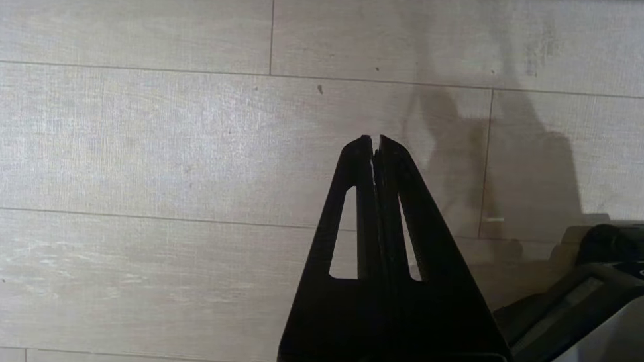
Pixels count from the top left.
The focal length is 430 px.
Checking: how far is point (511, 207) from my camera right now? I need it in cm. 55.7cm
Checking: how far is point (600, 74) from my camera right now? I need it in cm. 53.0cm
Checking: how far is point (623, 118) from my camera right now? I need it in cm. 53.5cm
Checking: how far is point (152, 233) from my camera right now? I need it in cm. 58.6cm
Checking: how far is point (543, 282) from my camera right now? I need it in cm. 56.6cm
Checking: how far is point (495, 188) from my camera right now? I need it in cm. 55.6cm
